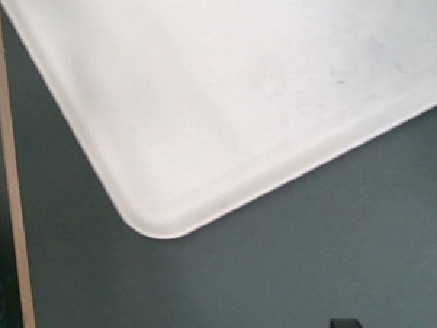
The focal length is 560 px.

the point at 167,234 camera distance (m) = 0.41
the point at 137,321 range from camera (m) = 0.42
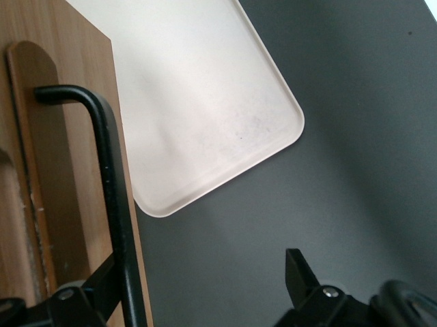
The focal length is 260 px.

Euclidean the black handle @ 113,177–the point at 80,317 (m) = 0.06
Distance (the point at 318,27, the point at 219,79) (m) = 0.15
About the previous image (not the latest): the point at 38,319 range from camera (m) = 0.42
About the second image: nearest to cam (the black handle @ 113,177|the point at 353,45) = black handle @ 113,177
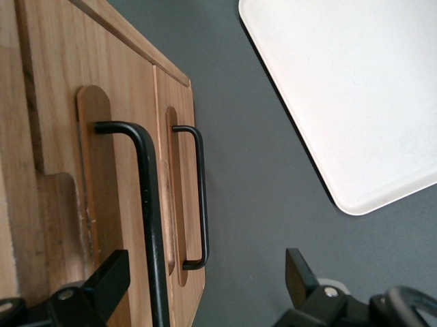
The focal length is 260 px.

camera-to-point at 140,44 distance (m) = 0.22
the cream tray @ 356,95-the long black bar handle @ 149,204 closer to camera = long black bar handle
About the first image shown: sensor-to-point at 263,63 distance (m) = 0.38
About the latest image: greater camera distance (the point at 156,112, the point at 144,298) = point at 156,112
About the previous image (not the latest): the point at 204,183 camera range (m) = 0.39
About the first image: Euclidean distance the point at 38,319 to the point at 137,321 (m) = 0.08
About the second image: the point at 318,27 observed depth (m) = 0.35
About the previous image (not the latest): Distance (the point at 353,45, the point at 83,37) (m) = 0.33
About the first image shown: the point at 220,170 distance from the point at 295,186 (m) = 0.05
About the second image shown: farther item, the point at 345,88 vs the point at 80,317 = point at 345,88
